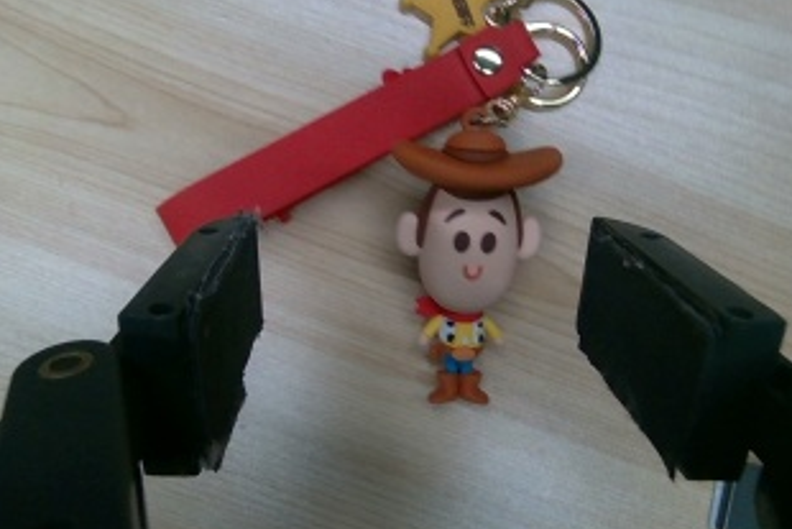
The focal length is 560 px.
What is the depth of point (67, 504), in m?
0.049
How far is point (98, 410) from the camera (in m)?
0.061
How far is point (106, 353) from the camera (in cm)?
7.0
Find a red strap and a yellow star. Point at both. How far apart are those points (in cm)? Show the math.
Red strap: at (422, 98), depth: about 14.5 cm
Yellow star: at (453, 6), depth: about 15.2 cm
Difference in the image plane: about 2.9 cm
Depth difference = 15.2 - 14.5 = 0.7 cm
Straight-line distance = sqrt(difference in the image plane^2 + depth difference^2) = sqrt(2.9^2 + 0.7^2) = 3.0 cm
